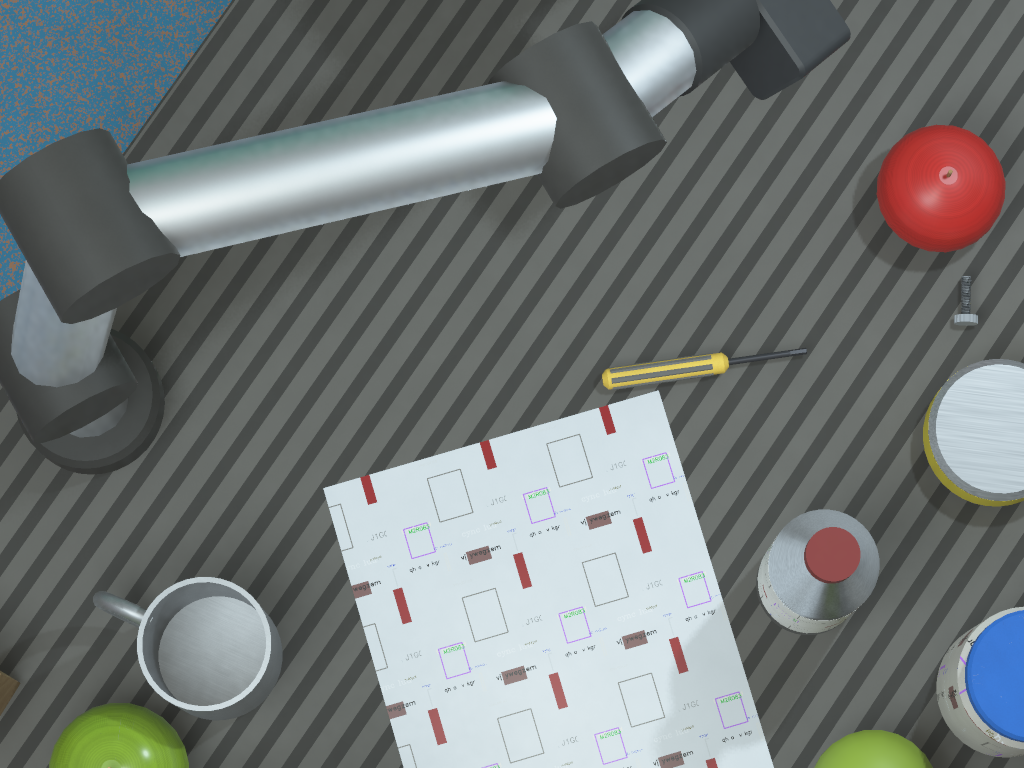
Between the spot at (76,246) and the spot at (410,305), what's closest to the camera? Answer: the spot at (76,246)
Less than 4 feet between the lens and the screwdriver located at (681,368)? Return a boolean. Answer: false
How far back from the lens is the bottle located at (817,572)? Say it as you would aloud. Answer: six feet
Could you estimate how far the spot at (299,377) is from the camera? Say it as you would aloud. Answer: seven feet
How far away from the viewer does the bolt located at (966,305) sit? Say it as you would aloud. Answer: seven feet
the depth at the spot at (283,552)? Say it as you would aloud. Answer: six feet
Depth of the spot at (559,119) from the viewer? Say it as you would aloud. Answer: five feet
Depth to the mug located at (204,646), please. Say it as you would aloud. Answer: six feet
